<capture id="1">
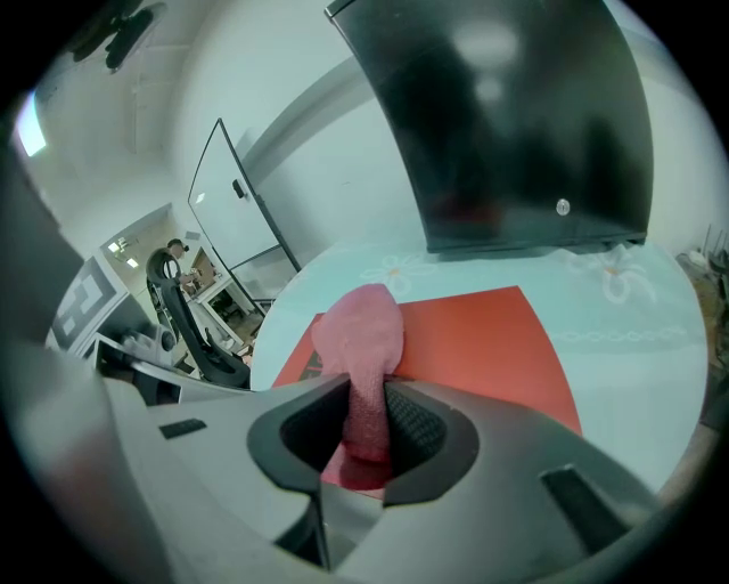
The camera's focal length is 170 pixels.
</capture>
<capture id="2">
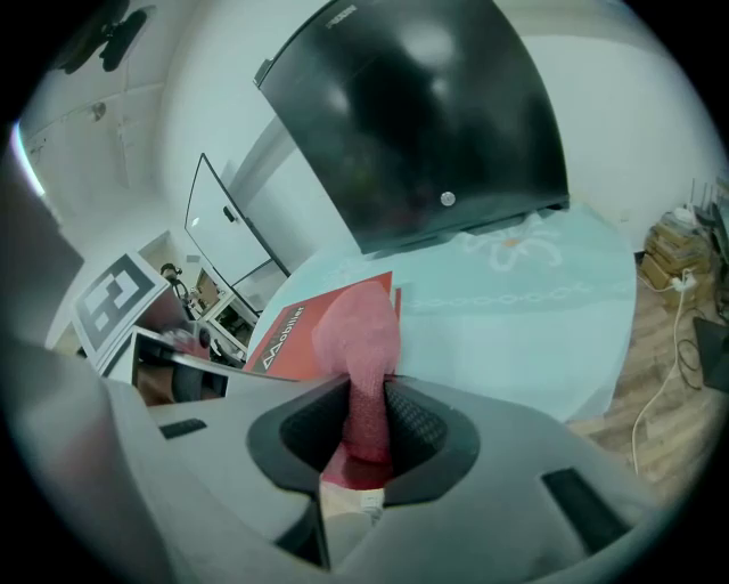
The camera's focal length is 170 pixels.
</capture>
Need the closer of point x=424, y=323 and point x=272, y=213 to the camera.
Point x=424, y=323
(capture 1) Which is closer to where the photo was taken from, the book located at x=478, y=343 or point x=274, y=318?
The book located at x=478, y=343
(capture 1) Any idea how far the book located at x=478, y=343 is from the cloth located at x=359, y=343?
9.1 cm
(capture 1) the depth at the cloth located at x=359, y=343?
11.3 cm
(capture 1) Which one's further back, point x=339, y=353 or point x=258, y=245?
Point x=258, y=245
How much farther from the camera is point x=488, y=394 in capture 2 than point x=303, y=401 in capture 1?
3.7 cm
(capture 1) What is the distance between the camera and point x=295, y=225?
119.6 cm
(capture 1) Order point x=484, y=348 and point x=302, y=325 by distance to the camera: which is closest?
Point x=484, y=348
